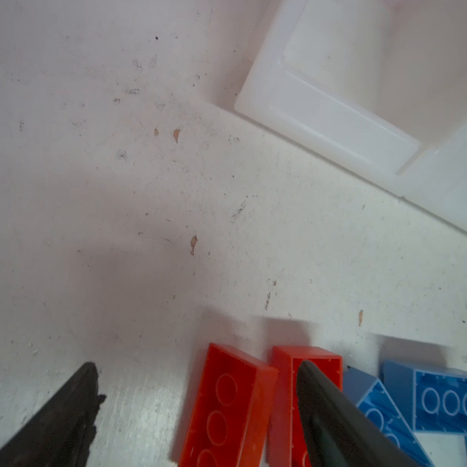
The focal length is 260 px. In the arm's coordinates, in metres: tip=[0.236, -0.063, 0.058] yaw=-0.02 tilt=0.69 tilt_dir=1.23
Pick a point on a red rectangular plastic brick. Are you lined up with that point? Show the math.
Red rectangular plastic brick: at (227, 432)
Going straight down, the gripper lands at: (170, 346)
Offset right in the picture ≈ 0.022 m
Offset up in the picture ≈ -0.032 m
Picture right, in the arm's axes = (cos(yaw), sin(yaw)) = (cos(-0.02), sin(-0.02)) = (1.000, -0.020)
Picture up, in the arm's axes = (-sin(yaw), cos(yaw)) = (0.020, 1.000)
Move = offset right · picture right + offset up · picture up = 0.022 · (1.000, -0.020) + (-0.032) · (0.020, 1.000) = (0.021, -0.032) m
Target = tip + move = (0.236, -0.063) + (0.021, -0.032) = (0.257, -0.095) m
Length of the move = √(0.021² + (-0.032)²) = 0.038 m
Lined up (within 0.02 m)? 0.038 ≥ 0.02, so no
